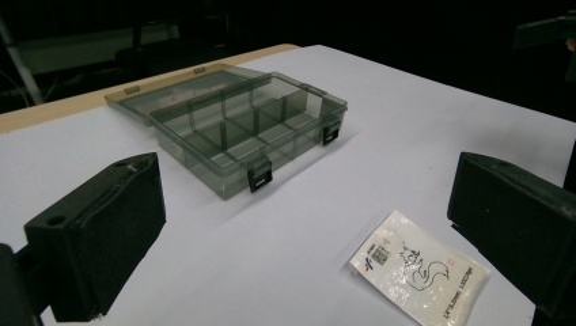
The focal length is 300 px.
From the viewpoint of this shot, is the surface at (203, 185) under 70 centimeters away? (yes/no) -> yes
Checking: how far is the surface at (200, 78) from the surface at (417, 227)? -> I'd say 39.2 centimeters.
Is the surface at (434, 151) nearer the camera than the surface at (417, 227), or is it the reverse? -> That's the surface at (417, 227).
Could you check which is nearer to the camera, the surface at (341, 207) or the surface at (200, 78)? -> The surface at (341, 207), I think.
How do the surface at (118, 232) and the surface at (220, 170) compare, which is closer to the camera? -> It looks like the surface at (118, 232) is nearer.
